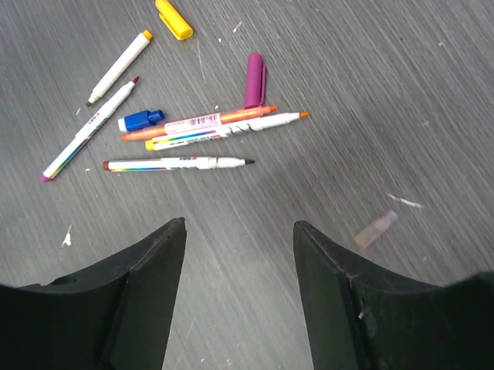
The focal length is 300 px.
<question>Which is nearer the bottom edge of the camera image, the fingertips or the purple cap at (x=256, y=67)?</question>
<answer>the fingertips</answer>
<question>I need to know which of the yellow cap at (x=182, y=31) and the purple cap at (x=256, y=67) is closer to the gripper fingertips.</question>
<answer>the purple cap</answer>
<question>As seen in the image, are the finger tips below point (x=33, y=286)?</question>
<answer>no</answer>
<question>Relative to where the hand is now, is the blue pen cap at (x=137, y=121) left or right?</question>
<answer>left</answer>
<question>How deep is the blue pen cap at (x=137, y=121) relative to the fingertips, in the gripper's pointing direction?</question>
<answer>4.9 inches</answer>
